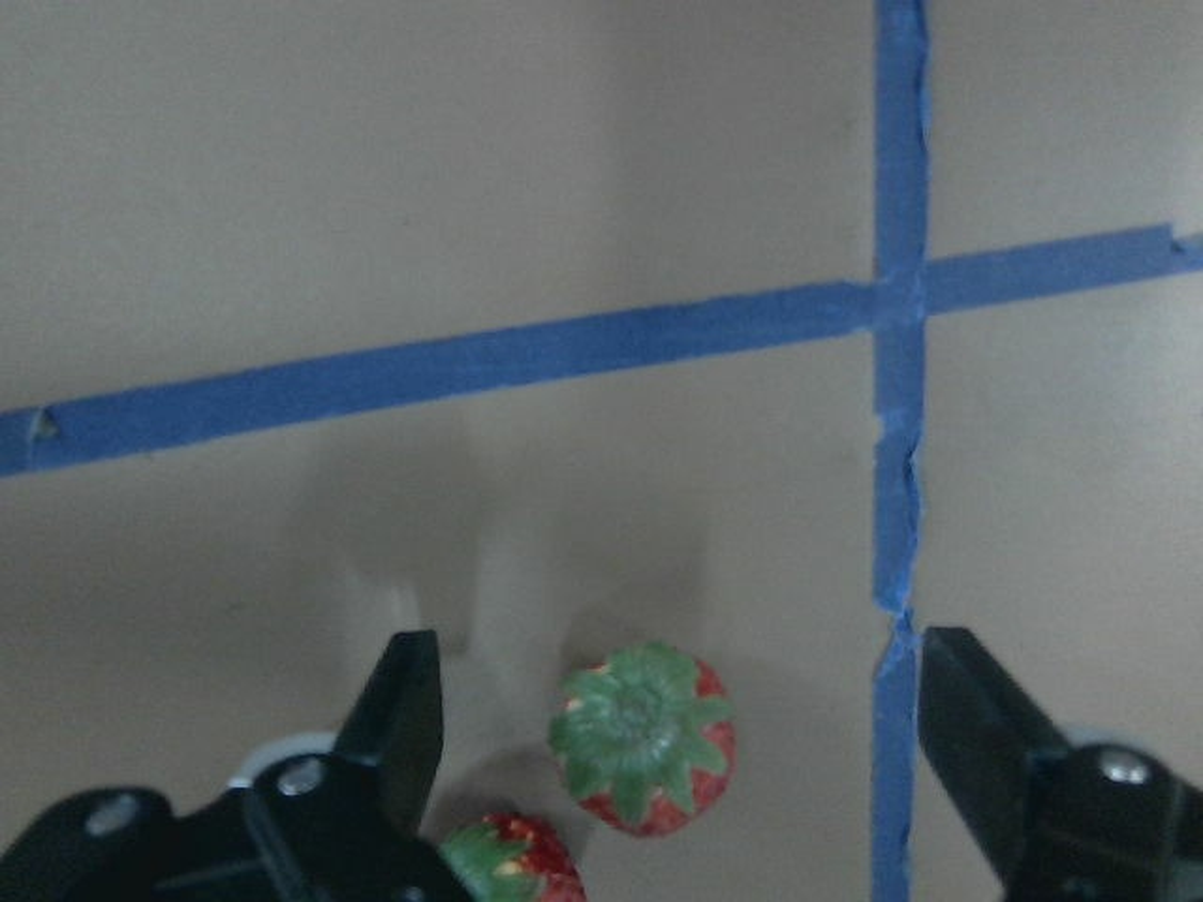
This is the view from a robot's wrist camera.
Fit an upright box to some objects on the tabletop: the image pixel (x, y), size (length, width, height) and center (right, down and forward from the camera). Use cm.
- red strawberry: [643, 739], [2.9, 2.2, 3.0], [0.6, 4.5, 15.1] cm

